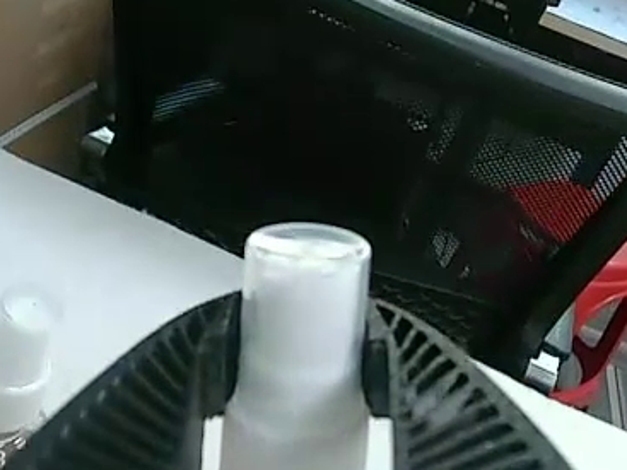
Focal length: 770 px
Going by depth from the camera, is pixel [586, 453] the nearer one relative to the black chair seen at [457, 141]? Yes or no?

Yes

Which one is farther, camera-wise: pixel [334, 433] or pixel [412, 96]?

pixel [412, 96]

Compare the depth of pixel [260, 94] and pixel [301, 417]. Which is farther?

pixel [260, 94]

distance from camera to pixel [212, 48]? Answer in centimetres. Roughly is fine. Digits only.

63

